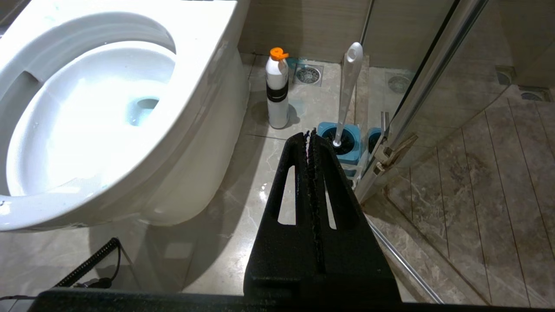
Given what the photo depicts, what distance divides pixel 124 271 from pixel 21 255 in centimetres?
28.0

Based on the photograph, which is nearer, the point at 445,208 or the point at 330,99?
the point at 445,208

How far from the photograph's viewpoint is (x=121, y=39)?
56.7cm

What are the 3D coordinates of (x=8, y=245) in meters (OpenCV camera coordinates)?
(-0.722, 0.235, 0.735)

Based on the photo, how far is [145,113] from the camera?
65.3cm

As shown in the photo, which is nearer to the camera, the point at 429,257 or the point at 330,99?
the point at 429,257

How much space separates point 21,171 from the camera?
1.459ft

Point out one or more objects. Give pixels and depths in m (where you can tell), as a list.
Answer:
- orange cap (277, 53): 0.666 m
- glass shower door (416, 95)

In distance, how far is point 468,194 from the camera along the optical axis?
752mm

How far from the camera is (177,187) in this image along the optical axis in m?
0.605

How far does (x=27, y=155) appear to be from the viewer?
0.467 metres

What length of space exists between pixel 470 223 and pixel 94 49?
3.185 feet

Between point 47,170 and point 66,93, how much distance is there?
0.169 meters

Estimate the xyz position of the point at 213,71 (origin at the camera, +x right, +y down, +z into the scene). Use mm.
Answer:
(-112, -148, 478)

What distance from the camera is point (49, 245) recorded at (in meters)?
0.720

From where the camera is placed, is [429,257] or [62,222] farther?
[429,257]

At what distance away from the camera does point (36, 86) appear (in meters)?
0.512

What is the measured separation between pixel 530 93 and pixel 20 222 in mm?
1367
